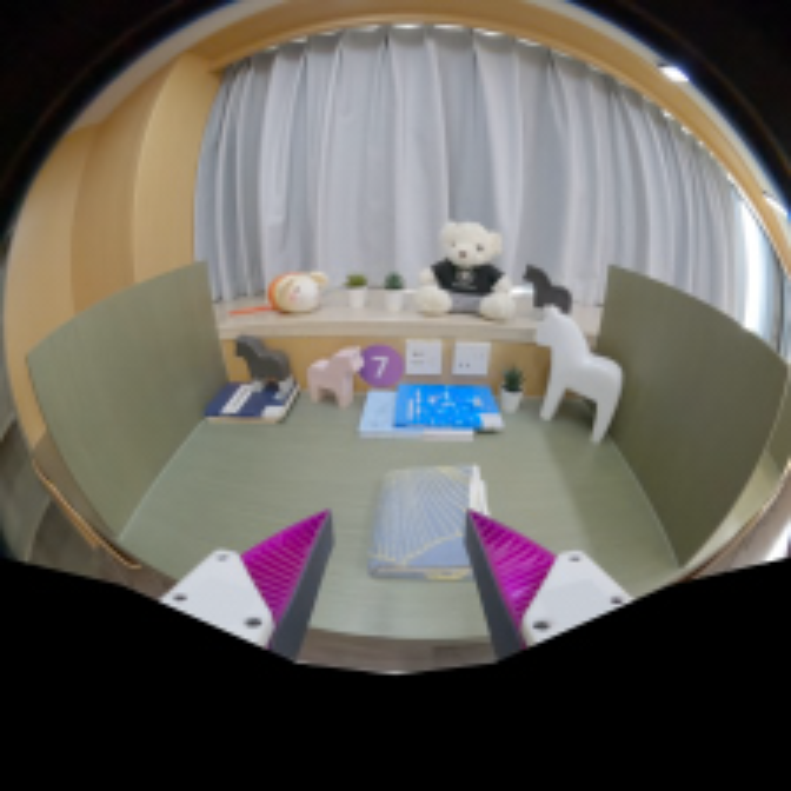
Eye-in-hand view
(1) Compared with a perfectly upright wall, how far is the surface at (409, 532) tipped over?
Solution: approx. 88 deg
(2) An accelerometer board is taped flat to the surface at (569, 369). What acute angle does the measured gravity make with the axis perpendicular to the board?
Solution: approx. 89 deg
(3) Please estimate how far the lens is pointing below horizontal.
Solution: approx. 31 deg
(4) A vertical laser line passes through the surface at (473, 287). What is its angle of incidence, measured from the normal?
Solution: approx. 82 deg
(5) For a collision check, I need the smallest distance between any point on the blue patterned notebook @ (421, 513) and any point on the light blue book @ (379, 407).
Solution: approx. 14 centimeters
